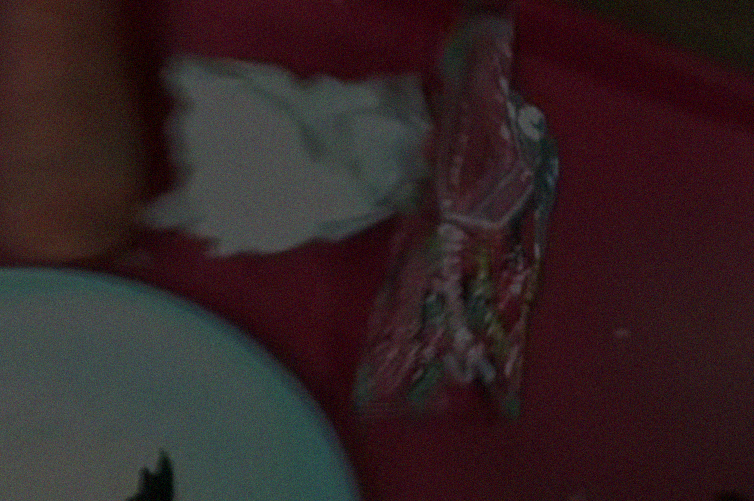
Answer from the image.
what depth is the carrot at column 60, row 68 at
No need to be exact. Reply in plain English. The carrot at column 60, row 68 lies at roughly 19 cm from the camera.
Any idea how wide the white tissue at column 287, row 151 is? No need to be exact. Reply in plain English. The real width of the white tissue at column 287, row 151 is roughly 5 cm.
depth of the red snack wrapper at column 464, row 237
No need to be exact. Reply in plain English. The scene depth at the red snack wrapper at column 464, row 237 is 24 cm.
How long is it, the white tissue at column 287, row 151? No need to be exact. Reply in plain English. Measured end to end, the white tissue at column 287, row 151 is approximately 7 cm.
